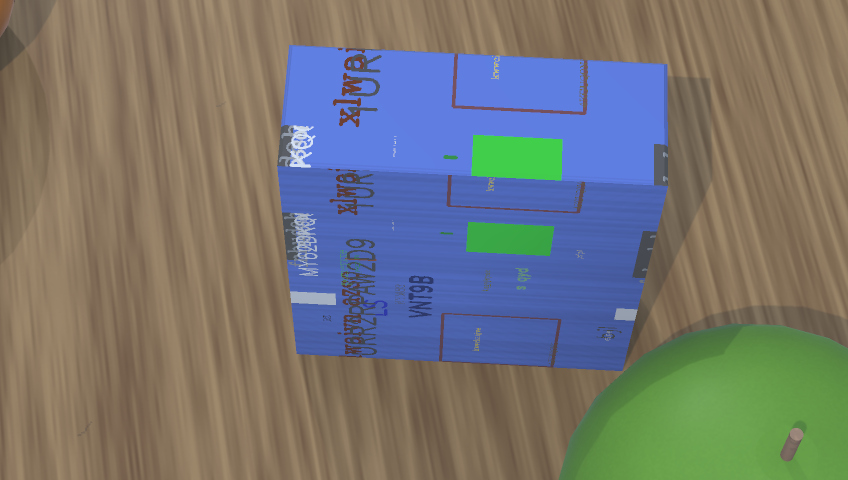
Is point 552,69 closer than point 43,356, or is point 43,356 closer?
point 552,69

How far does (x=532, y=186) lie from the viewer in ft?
1.264

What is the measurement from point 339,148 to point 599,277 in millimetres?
68

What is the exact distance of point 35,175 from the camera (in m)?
0.483

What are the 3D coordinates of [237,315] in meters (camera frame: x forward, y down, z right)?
(0.466, 0.018, -0.044)

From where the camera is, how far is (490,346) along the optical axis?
45.1 centimetres

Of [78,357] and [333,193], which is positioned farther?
[78,357]

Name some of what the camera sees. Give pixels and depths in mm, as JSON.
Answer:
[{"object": "box", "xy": [470, 204], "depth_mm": 393}]

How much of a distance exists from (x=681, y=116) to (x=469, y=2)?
6.3 cm

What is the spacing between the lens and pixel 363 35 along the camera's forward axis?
19.81 inches

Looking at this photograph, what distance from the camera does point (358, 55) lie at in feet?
1.295

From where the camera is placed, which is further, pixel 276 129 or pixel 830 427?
pixel 276 129

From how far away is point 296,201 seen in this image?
0.395 metres

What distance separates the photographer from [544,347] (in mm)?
450

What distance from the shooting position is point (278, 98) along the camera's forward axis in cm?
49.4

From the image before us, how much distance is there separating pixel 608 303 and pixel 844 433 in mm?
72

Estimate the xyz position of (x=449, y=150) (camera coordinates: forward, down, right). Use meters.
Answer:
(0.385, -0.017, 0.005)
